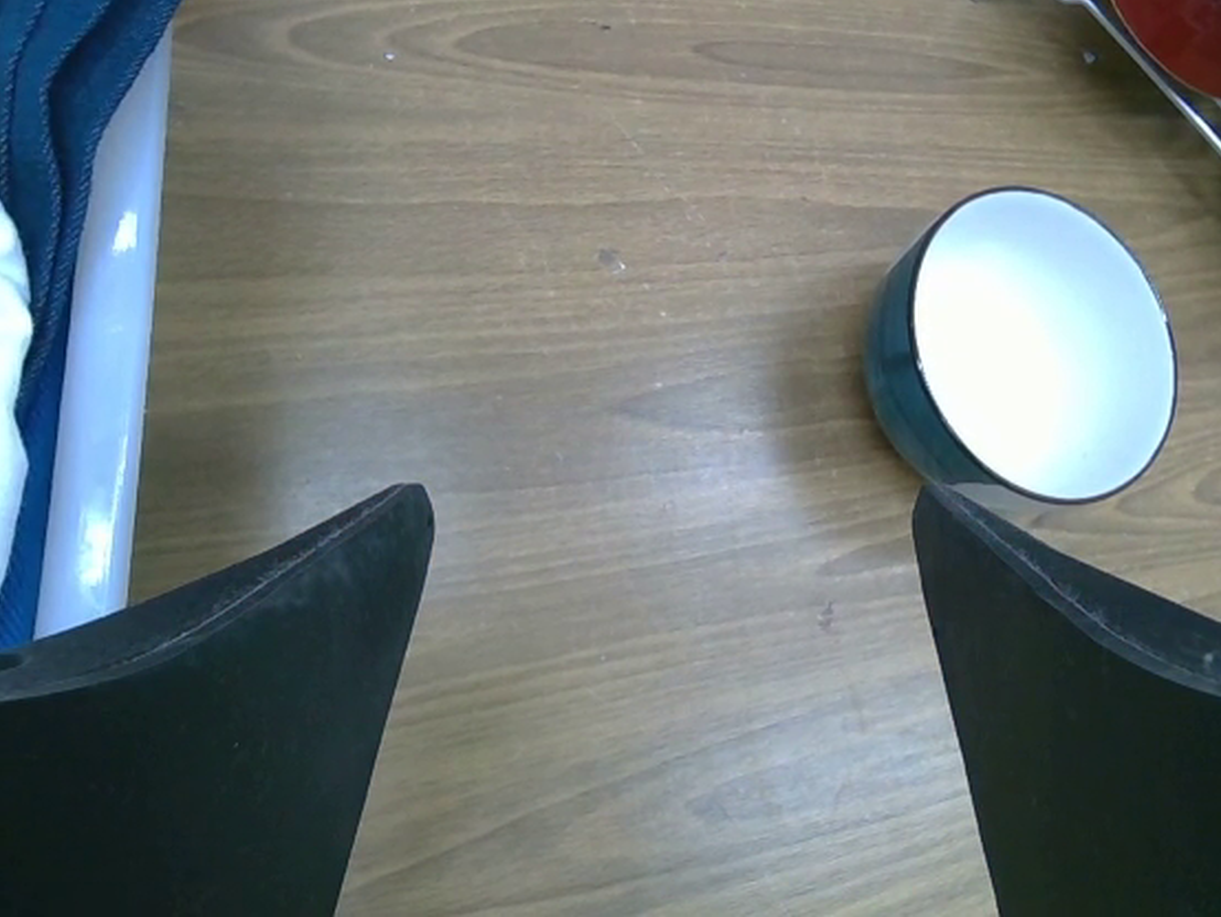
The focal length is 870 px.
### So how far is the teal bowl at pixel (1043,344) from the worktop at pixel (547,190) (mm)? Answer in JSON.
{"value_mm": 199}

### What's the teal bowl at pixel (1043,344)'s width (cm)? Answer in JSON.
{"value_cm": 11.6}

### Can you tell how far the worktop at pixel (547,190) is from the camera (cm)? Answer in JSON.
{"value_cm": 31.9}

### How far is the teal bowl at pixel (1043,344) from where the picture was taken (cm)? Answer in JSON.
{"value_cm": 33.6}

